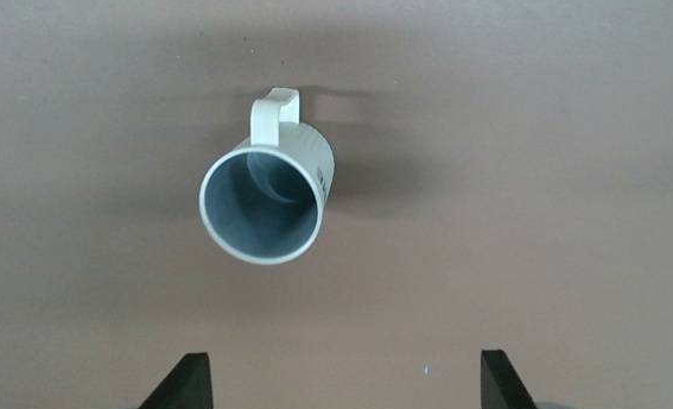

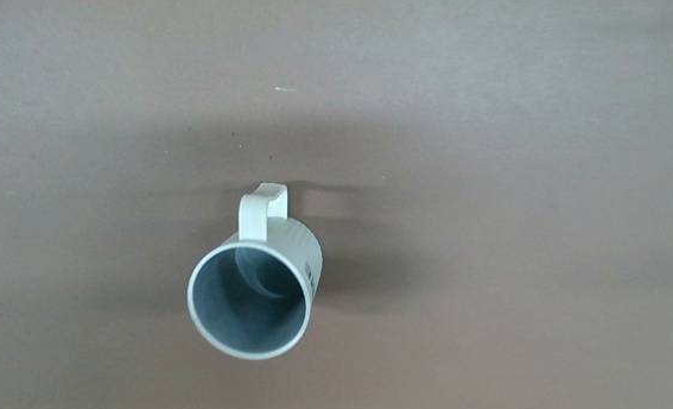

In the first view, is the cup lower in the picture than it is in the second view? no
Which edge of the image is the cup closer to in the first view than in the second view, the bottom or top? top
